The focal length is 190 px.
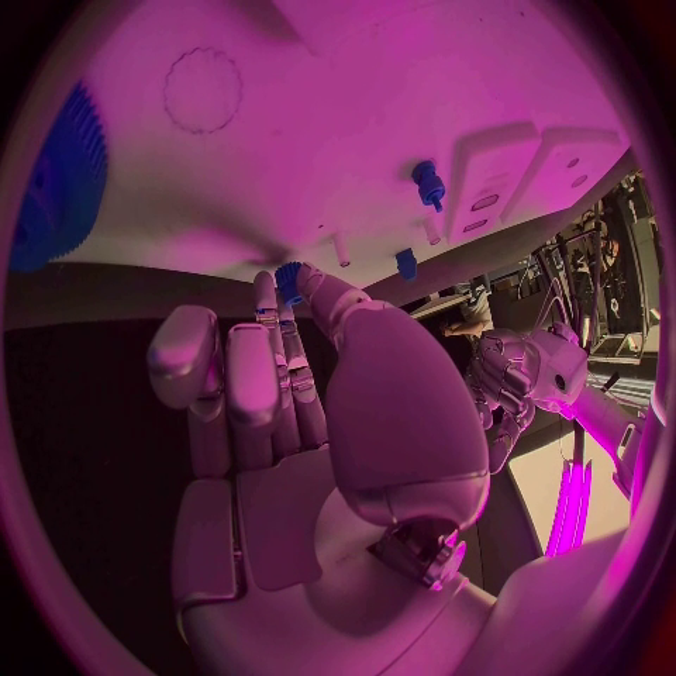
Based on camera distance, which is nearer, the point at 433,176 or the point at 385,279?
the point at 433,176

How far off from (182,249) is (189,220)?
0.022 m

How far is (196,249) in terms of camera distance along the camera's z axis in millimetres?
85

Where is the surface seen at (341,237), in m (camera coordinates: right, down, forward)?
(0.006, -0.055, 0.123)

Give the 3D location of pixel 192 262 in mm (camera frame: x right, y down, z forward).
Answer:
(-85, -36, 92)

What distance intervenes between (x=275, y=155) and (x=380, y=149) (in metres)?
0.044

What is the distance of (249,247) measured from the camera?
0.341 feet

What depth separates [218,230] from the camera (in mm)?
80

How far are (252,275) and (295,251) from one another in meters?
0.039

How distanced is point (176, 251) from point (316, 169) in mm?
80

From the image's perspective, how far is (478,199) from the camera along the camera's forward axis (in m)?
0.096

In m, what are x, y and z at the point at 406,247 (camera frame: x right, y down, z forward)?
(0.073, -0.072, 0.172)

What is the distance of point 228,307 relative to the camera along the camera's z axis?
0.645 feet

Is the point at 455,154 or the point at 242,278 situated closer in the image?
the point at 455,154

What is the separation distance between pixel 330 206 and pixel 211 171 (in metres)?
0.061

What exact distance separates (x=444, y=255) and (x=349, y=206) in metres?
0.197

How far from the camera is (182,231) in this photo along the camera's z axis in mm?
69

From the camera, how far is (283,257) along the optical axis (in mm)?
129

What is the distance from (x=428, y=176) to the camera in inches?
2.99

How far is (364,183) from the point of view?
84 millimetres

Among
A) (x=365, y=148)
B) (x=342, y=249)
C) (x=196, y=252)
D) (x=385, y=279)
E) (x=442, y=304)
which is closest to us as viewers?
(x=365, y=148)

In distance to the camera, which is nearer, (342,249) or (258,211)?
(258,211)

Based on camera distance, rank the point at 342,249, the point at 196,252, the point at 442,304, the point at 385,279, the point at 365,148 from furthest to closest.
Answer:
the point at 442,304 > the point at 385,279 > the point at 342,249 > the point at 196,252 > the point at 365,148
